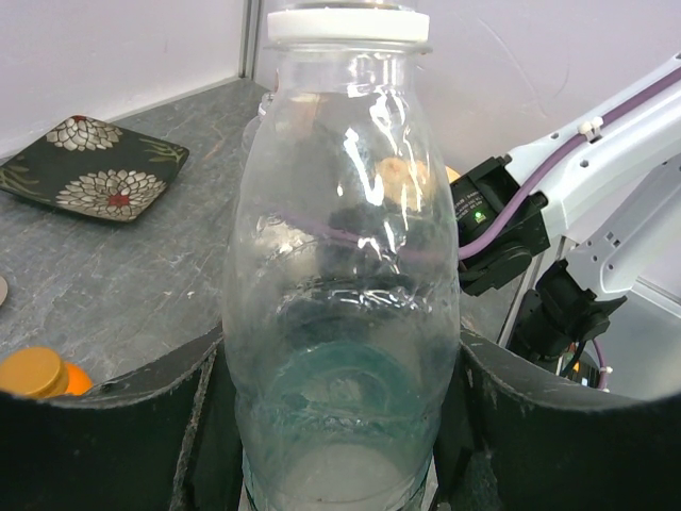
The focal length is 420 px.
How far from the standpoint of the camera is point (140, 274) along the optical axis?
0.506 m

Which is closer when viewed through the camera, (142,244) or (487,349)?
(487,349)

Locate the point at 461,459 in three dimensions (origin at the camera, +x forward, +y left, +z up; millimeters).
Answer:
(95, -26, -46)

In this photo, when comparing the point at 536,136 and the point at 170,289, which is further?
the point at 536,136

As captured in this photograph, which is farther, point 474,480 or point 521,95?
point 521,95

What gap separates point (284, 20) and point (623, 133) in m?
0.302

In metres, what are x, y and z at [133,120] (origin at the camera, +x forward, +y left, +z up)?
(0.709, 0.366, 0.233)

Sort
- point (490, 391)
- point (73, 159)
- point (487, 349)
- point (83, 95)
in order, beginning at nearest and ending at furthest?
point (490, 391)
point (487, 349)
point (73, 159)
point (83, 95)

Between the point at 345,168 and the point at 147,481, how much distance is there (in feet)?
0.196

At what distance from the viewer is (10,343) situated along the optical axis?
0.411 meters

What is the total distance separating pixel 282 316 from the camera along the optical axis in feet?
0.253

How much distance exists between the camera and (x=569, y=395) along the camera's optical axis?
0.223ft

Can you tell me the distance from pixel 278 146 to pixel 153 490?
6.2 cm

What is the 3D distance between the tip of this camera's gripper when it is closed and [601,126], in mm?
262

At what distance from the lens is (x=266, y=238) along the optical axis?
0.257 feet

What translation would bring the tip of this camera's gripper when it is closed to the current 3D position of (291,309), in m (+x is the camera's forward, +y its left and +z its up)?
(-0.073, 0.009, 0.009)

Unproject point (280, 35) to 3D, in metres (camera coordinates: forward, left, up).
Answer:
(0.074, 0.012, 0.039)

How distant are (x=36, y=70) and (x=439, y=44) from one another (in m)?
0.632

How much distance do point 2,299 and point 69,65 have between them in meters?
0.386

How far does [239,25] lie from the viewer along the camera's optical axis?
87.3cm

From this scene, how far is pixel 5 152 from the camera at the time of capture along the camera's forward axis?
0.587 metres

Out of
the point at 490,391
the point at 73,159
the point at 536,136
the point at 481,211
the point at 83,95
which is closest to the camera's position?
the point at 490,391

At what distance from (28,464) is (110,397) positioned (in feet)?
0.087

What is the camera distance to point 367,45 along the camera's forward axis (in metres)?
0.072

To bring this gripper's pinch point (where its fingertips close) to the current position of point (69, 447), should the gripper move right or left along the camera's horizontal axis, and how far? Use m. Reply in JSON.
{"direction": "left", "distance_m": 0.031}

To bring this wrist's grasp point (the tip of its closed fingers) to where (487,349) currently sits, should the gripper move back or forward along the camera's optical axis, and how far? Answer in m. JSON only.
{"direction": "back", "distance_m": 0.051}

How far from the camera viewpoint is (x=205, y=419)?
0.085 metres
